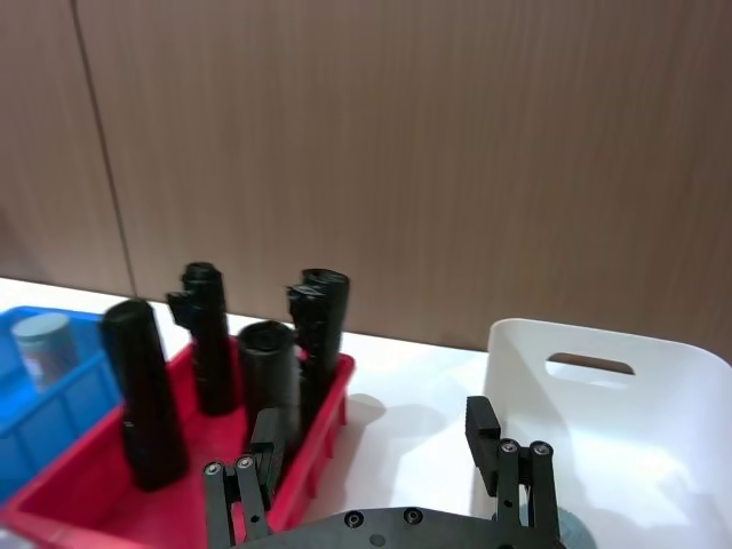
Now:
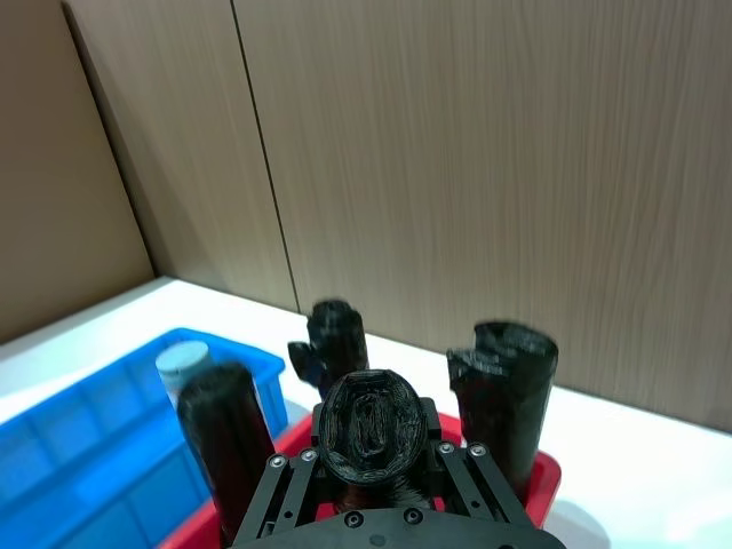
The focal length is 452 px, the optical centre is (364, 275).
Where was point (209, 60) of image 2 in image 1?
[42, 52]
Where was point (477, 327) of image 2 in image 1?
[303, 271]
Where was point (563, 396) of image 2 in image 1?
[357, 337]
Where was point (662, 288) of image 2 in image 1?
[412, 257]
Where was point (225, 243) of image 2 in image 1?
[49, 231]
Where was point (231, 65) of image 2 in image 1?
[70, 63]
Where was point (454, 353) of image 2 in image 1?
[291, 286]
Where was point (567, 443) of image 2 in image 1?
[360, 364]
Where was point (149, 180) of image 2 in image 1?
out of view
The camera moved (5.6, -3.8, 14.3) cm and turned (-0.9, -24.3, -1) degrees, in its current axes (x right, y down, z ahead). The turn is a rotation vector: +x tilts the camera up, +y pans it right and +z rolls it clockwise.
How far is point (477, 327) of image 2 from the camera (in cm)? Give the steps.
In image 1: (303, 271)
Lens distortion: small
Without the rotation = (303, 271) rotated by (0.9, 24.3, 1) degrees = (499, 264)
Shift in y = 264 − 327 = -63 px
Pixels from centre = 264 − 275 = -11 px
Depth = (focal length × move down − pixels from centre × move ahead) / shift = (452 × (-3.8) − (-11) × 14.3) / (-63) = (-1717.6 − (-157.3)) / (-63) = -1560.3 / (-63) = 24.8 cm
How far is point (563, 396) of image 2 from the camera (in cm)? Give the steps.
In image 1: (357, 337)
Lens distortion: small
Without the rotation = (357, 337) rotated by (0.9, 24.3, 1) degrees = (558, 337)
Shift in y = 337 − 396 = -59 px
Pixels from centre = 337 − 275 = 62 px
Depth = (focal length × move down − pixels from centre × move ahead) / shift = (452 × (-3.8) − 62 × 14.3) / (-59) = (-1717.6 − 886.6) / (-59) = -2604.2 / (-59) = 44.1 cm
